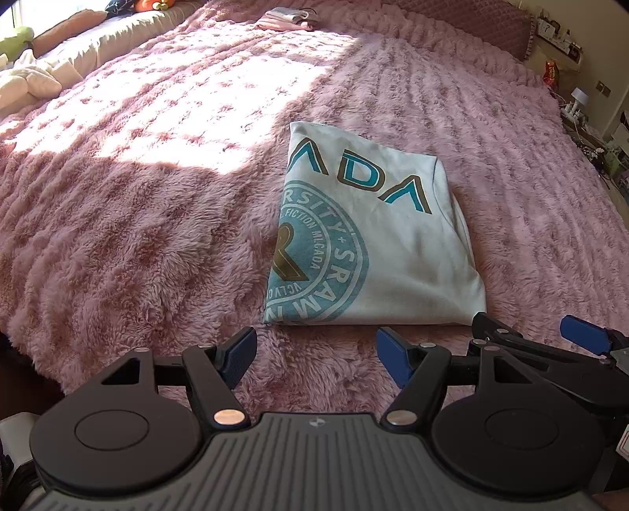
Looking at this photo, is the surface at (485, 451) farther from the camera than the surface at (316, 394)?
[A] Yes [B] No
[B]

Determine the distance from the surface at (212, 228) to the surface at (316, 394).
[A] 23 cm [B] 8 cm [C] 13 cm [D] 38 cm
[A]

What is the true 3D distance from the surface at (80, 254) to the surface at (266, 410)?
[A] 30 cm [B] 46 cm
[A]

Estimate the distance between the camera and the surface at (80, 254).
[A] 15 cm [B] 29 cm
[B]

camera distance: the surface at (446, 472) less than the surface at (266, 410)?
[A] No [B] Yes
[B]

